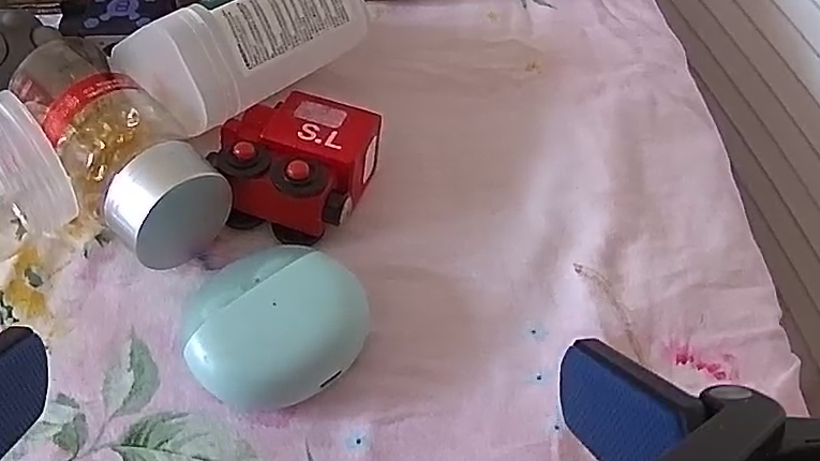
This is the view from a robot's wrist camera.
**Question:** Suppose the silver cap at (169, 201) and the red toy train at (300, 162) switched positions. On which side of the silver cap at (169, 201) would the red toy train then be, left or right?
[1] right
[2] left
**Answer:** 2

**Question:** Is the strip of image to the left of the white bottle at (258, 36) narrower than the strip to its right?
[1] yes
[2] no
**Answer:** 1

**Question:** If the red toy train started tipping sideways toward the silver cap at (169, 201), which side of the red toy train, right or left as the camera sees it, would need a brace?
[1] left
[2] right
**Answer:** 1

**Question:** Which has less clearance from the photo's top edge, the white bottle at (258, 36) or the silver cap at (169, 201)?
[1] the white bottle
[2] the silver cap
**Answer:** 1

